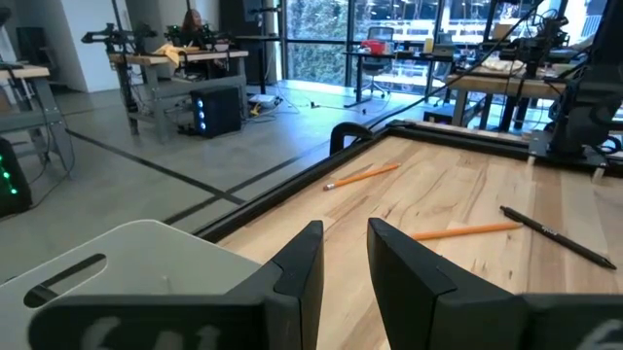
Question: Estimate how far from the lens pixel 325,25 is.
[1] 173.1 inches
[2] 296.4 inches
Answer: [1] 173.1 inches

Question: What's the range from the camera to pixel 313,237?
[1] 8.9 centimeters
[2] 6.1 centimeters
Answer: [1] 8.9 centimeters

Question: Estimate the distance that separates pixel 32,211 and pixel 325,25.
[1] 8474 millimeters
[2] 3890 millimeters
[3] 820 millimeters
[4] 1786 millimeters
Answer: [2] 3890 millimeters

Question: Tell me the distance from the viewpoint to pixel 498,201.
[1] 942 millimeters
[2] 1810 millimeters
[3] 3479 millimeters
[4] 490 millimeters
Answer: [4] 490 millimeters

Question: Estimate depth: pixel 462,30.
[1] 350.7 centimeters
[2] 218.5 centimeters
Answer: [1] 350.7 centimeters

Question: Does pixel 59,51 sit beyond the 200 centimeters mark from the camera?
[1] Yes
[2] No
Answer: [1] Yes

